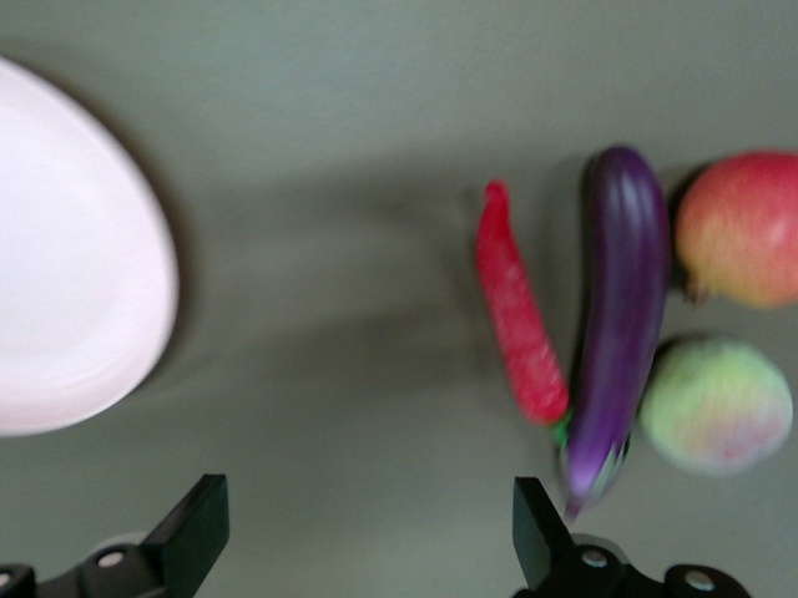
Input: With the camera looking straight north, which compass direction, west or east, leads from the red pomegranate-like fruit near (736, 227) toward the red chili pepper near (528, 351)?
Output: West.
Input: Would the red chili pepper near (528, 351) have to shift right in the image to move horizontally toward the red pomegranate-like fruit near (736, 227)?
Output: Yes.
